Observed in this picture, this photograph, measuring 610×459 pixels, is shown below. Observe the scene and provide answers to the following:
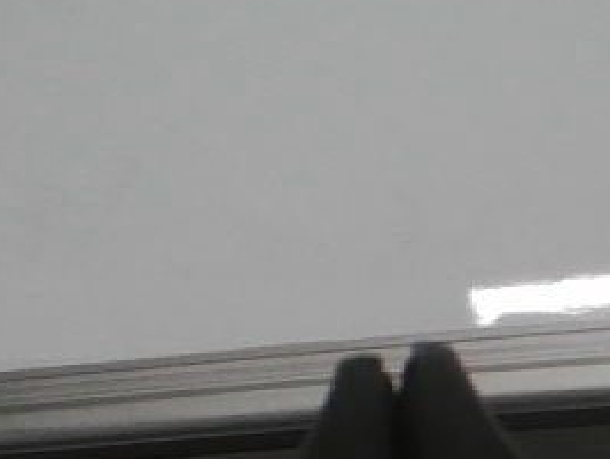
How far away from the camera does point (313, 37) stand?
0.31 meters

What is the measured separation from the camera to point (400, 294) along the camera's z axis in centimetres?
29.7

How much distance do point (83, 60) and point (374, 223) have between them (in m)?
0.10

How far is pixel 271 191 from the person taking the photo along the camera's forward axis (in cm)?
30.8

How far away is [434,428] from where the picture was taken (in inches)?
3.80

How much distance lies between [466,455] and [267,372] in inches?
8.38

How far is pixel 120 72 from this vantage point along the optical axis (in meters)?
0.32

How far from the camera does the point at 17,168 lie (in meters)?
0.33

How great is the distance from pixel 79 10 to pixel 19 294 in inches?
3.22

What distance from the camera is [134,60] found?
32.0cm

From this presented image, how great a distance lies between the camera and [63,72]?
1.066 feet

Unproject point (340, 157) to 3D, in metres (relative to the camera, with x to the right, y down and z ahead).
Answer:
(0.010, -0.020, 0.304)

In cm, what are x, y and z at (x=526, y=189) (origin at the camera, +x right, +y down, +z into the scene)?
(5.8, -1.0, 29.2)

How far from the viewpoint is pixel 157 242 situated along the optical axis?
314 mm

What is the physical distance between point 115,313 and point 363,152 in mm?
80

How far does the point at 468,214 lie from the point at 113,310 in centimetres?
10.1

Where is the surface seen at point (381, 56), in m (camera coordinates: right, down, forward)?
(0.021, -0.047, 0.304)

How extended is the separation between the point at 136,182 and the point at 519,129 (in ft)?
0.35
